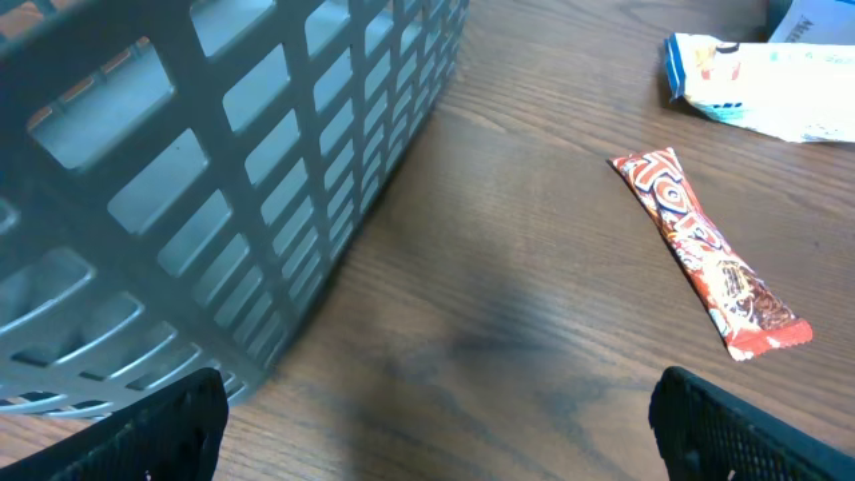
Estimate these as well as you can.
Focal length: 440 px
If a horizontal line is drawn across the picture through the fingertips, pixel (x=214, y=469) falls below it.
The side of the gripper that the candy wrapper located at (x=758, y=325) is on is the right.
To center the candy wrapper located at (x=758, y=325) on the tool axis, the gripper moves 21.1 centimetres to the right and 9.8 centimetres down.
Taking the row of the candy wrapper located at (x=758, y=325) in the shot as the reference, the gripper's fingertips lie below it.
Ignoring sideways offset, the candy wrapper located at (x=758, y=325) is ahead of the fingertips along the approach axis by 15.4 centimetres.
